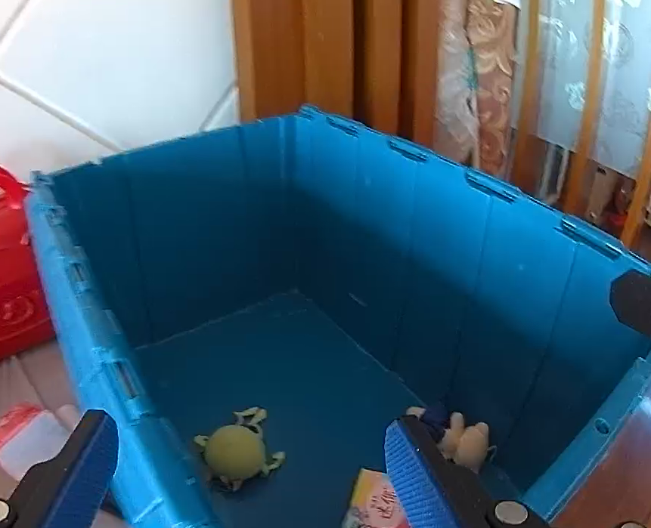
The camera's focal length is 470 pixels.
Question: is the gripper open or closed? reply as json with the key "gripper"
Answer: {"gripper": "open"}

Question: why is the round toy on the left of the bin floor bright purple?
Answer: it's not purple, it's a yellowish green.

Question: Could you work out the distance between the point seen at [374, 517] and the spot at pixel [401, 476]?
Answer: 350 millimeters

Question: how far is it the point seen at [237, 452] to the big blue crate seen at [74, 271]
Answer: 279 millimeters

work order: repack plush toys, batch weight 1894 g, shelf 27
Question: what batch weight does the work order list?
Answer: 1894 g

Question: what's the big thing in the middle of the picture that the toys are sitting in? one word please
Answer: crate

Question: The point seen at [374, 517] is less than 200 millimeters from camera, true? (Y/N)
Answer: N

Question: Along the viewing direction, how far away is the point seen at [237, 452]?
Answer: 461 millimeters

